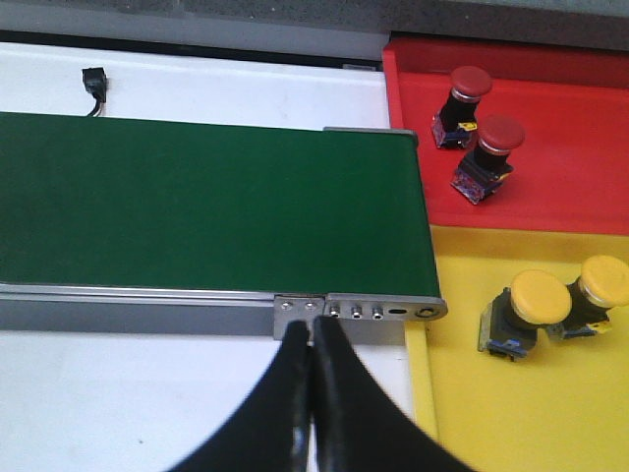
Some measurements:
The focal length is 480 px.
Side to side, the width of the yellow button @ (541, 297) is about 3.7 cm.
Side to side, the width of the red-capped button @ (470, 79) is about 3.5 cm.
